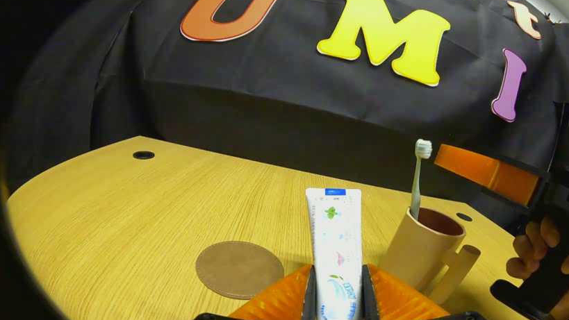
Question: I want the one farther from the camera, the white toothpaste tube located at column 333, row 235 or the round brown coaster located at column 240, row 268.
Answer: The round brown coaster is further.

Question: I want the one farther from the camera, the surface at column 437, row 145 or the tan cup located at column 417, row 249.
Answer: The surface at column 437, row 145 is further.

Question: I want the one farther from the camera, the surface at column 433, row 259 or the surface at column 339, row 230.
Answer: The surface at column 433, row 259 is further.

